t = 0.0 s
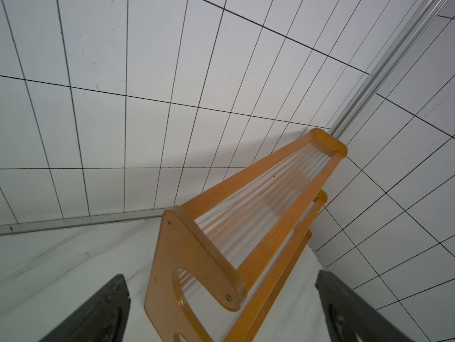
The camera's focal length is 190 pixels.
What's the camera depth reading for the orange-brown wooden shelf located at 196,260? Roughly 18.3 cm
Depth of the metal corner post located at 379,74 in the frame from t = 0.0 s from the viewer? Roughly 52.8 cm
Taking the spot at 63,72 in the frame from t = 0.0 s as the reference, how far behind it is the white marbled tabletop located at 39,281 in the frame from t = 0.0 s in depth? Roughly 6.6 cm
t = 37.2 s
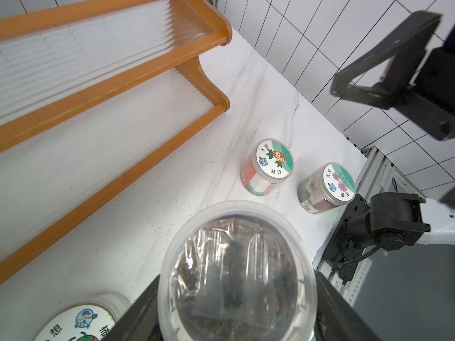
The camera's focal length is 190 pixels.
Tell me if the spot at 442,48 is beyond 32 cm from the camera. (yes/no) No
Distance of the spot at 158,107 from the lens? Roughly 42.0 cm
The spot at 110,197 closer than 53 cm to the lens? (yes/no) Yes
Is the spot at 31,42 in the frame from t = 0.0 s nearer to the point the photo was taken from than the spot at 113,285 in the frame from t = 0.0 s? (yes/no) No
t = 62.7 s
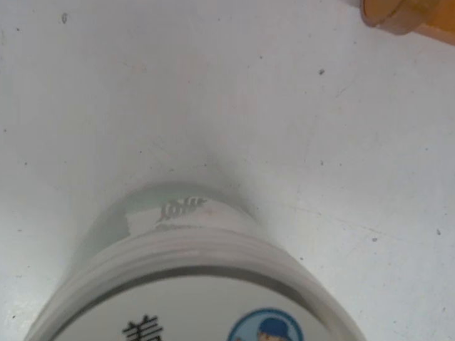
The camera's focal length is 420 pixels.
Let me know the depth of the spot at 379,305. Roughly 18.3 cm
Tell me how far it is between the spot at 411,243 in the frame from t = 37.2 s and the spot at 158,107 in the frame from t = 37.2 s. Roughly 52.8 cm
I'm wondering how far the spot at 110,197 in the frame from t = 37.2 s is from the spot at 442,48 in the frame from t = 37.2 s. Roughly 41.5 cm
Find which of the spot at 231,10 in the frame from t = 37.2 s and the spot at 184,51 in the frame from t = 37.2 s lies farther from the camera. The spot at 231,10 in the frame from t = 37.2 s
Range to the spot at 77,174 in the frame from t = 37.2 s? Roughly 32.9 cm
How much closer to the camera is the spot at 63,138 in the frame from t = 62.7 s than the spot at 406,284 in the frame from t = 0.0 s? 33.9 cm
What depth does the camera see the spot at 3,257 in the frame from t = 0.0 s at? Roughly 33.9 cm
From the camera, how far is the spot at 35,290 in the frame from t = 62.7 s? Roughly 15.4 cm
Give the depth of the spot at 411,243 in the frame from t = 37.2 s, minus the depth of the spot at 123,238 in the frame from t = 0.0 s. -13.0 cm
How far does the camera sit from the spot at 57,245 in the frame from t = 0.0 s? Roughly 38.3 cm
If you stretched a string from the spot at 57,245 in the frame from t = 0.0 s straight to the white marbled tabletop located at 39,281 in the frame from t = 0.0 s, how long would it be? Roughly 6.5 cm
